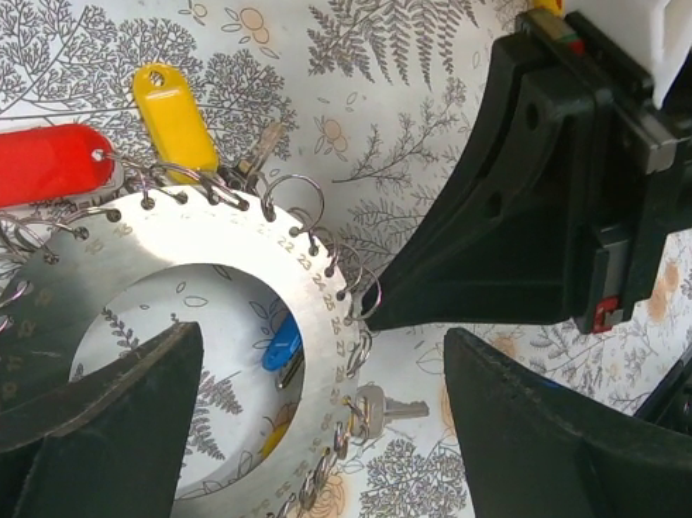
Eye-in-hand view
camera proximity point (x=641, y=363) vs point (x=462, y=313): Point (x=462, y=313)
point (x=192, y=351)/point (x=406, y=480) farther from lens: Point (x=406, y=480)
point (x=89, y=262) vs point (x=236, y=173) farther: Point (x=236, y=173)
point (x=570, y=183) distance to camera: 6.7 inches
